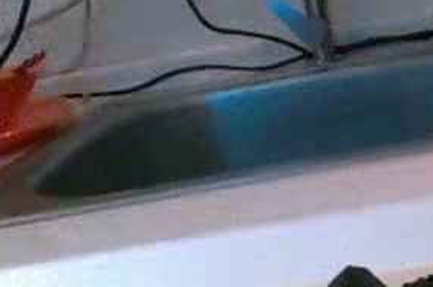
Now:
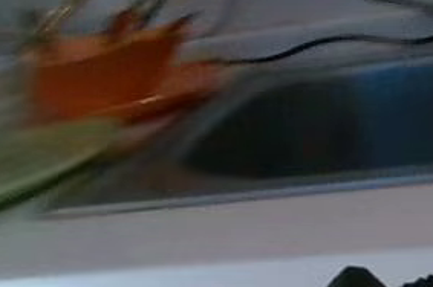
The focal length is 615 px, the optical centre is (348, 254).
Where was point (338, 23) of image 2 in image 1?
[191, 55]
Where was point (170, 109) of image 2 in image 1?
[27, 142]
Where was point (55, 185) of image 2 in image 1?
out of view
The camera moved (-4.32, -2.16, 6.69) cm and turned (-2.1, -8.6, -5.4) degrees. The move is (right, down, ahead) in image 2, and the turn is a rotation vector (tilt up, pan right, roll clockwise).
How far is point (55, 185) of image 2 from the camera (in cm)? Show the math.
Match in image 1: out of view, so can't triangulate
Estimated depth ≈ 35.1 cm
